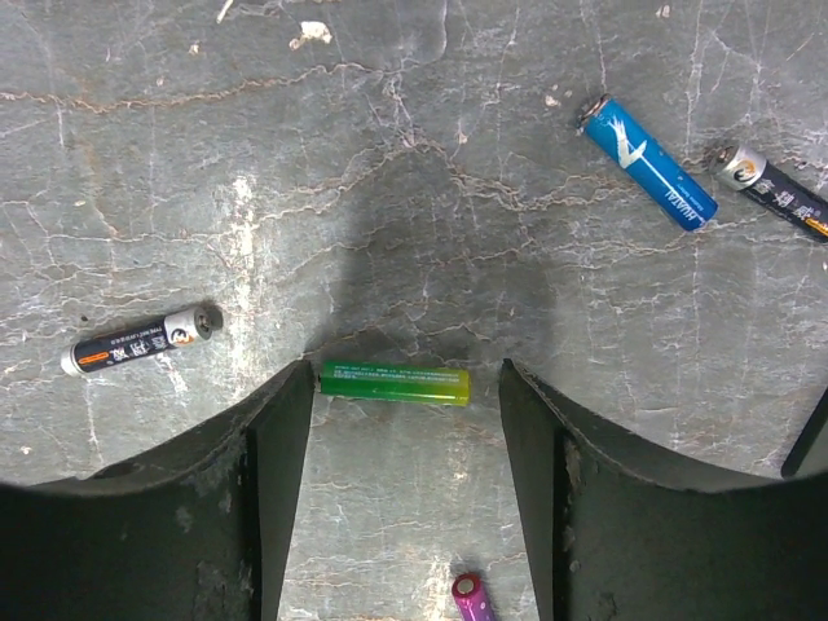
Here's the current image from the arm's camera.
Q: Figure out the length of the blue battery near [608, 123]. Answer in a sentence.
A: The actual length of the blue battery near [608, 123] is close to 4.3cm.
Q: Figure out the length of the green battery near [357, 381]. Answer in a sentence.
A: The actual length of the green battery near [357, 381] is close to 4.3cm.
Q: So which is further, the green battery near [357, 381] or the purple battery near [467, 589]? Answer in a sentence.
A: Depth comparison of the green battery near [357, 381] and the purple battery near [467, 589]: the farther is the purple battery.
